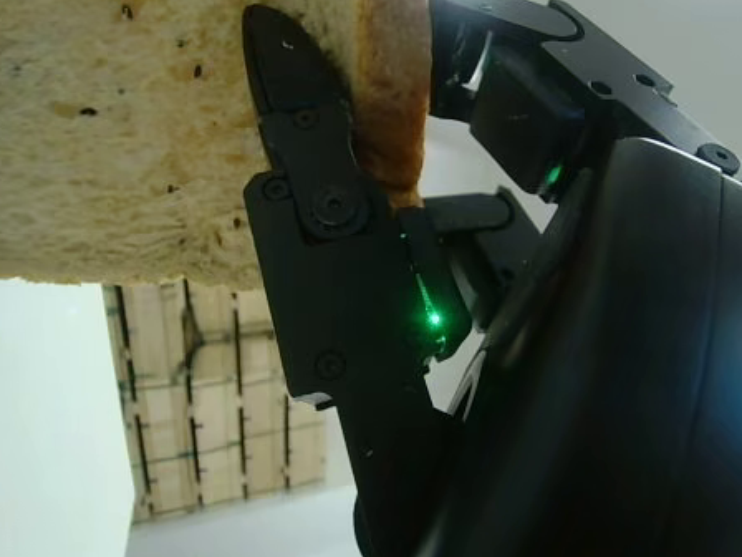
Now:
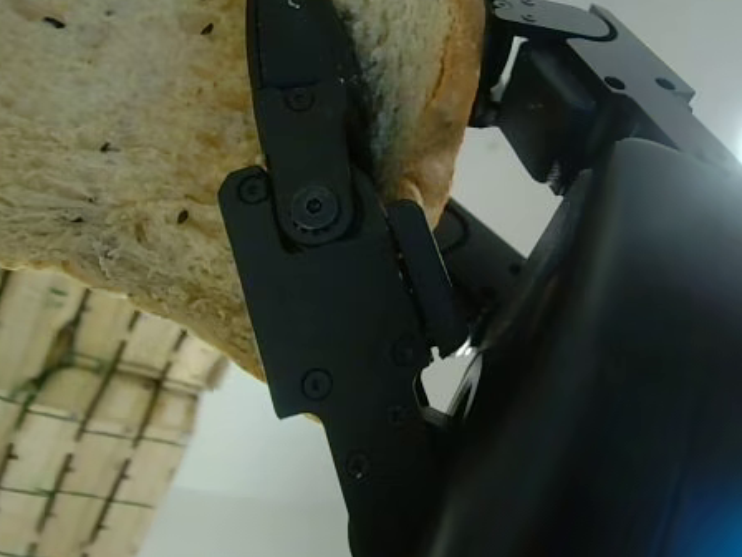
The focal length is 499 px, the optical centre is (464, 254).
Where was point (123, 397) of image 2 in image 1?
[257, 351]
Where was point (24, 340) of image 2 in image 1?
[160, 336]
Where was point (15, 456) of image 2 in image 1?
[199, 425]
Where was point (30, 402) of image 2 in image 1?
[189, 380]
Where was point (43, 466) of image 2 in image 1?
[224, 424]
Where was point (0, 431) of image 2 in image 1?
[178, 411]
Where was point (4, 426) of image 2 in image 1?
[179, 406]
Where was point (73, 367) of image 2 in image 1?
[206, 343]
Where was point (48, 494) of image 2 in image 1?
[238, 443]
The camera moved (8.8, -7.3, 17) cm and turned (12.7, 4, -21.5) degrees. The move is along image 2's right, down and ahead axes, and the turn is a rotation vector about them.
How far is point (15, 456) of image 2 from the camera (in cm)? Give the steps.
Same point in image 1: (199, 425)
Lens distortion: too large to triangulate
Depth by eye ≈ 235.8 cm
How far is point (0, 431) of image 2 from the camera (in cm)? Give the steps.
Same point in image 1: (178, 411)
Lens distortion: too large to triangulate
Depth by eye ≈ 232.1 cm
